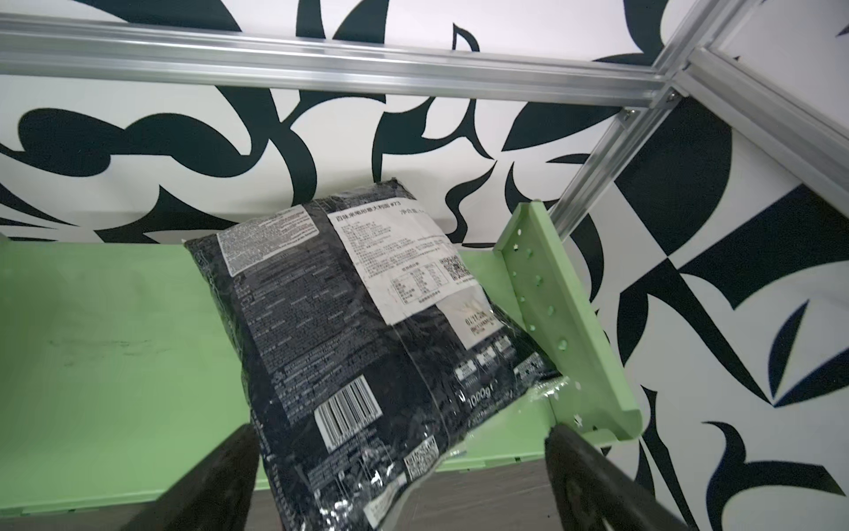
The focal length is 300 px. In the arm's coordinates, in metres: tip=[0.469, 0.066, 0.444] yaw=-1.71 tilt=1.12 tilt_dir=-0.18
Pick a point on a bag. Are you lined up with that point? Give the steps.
Bag: at (367, 344)
Where the gripper would land if lowered straight down: (387, 473)
Error right in the image ≈ -0.018 m
Error up in the image ≈ 0.070 m
Image right, in the arm's axes = (cos(yaw), sin(yaw)) = (cos(-1.71), sin(-1.71)) = (-0.139, -0.990)
Image up, in the arm's axes = (-sin(yaw), cos(yaw)) = (0.990, -0.139)
Move = error right × image right + error up × image up = -0.018 × (-0.139, -0.990) + 0.070 × (0.990, -0.139) = (0.072, 0.008) m
Target = tip + move = (0.469, 0.066) + (0.072, 0.008) = (0.541, 0.074) m
Distance to move = √(0.072² + 0.008²) = 0.072 m
Lined up (within 0.02 m)? 0.072 ≥ 0.02, so no
